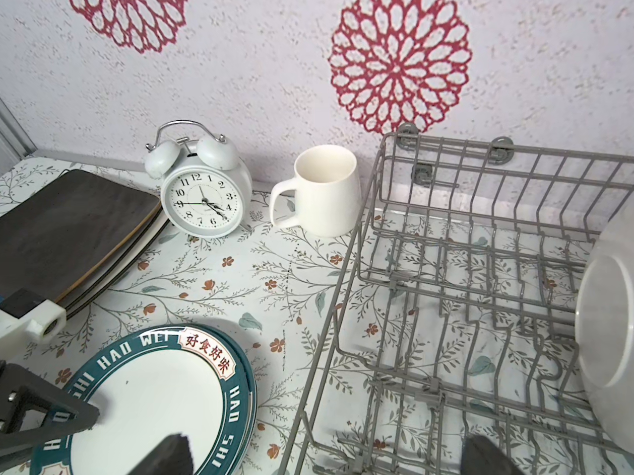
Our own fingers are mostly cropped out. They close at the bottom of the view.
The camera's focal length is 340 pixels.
Looking at the image, how far left or right of the fingertips is the mug at pixel (x=336, y=195)?
Right: 0.3in
How far away along the pointing direction is the mug at pixel (x=336, y=195) from the gripper fingertips?
13.9in
